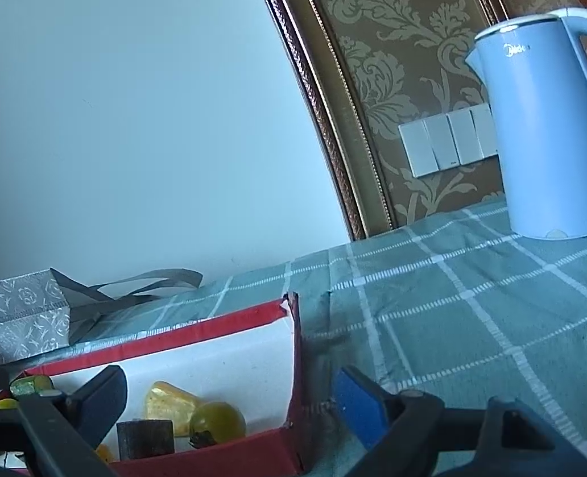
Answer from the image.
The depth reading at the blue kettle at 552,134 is 14.6 inches.
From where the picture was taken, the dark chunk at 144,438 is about 8.2 inches away.
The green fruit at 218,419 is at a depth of 8.9 inches.
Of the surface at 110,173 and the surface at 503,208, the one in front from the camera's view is the surface at 503,208.
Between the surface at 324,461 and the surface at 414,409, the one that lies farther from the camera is the surface at 324,461.
